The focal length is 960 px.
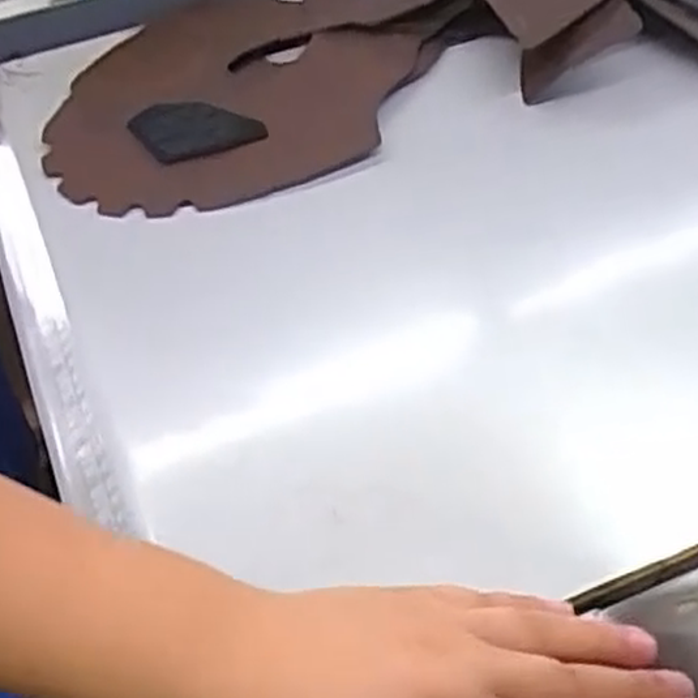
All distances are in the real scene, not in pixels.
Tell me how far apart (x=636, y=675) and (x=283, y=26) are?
46.1 cm

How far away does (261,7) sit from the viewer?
2.146ft

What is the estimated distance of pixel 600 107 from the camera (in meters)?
0.58

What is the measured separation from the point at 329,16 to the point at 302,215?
171 mm

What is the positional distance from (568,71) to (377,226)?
0.15m

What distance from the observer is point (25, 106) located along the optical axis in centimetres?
60.5

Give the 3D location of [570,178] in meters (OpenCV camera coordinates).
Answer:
(0.129, -0.100, 0.564)

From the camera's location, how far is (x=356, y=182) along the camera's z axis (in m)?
0.55

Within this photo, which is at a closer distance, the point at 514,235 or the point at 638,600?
the point at 638,600

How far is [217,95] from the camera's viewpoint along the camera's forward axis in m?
0.58

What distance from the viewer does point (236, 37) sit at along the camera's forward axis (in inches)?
24.54

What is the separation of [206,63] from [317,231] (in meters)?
0.15

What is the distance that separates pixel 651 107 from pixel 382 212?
17.4 centimetres

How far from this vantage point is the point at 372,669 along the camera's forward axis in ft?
0.96

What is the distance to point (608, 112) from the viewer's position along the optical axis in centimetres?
58.1

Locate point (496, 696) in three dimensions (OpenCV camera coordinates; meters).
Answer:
(0.046, 0.108, 0.308)

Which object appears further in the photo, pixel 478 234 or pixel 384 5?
pixel 384 5

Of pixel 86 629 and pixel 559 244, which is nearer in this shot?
pixel 86 629

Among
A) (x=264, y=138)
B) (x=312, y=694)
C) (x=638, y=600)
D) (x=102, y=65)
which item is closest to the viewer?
(x=312, y=694)

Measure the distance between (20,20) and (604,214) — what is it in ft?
1.37

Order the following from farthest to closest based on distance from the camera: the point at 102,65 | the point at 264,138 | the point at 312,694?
the point at 102,65 > the point at 264,138 > the point at 312,694

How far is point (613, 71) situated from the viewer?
609 millimetres

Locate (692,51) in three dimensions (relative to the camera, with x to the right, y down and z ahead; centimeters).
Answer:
(21.3, -18.6, 60.4)
